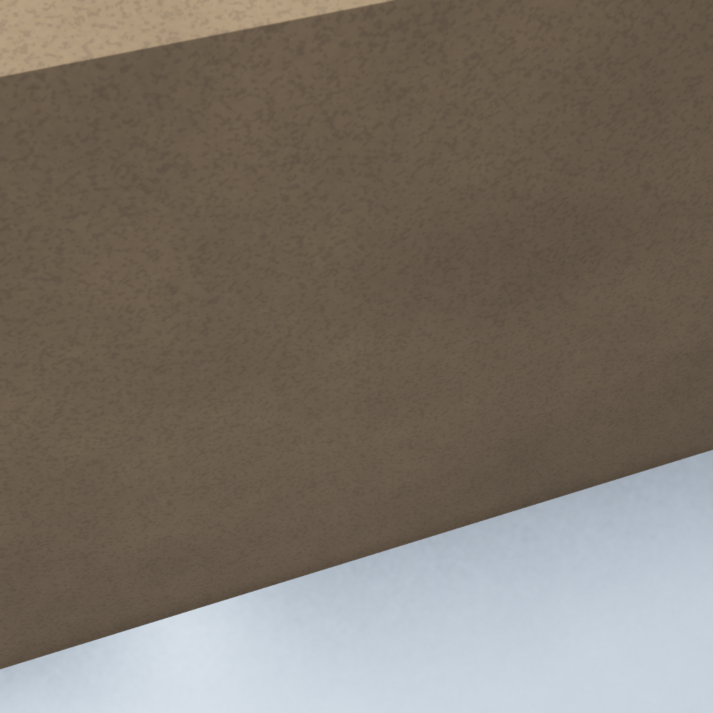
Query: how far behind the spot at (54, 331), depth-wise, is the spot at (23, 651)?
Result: 9.4 centimetres
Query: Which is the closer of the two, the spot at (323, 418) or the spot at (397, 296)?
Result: the spot at (397, 296)
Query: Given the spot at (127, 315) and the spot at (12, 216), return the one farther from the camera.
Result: the spot at (127, 315)
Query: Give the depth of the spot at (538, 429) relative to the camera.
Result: 22.6 centimetres
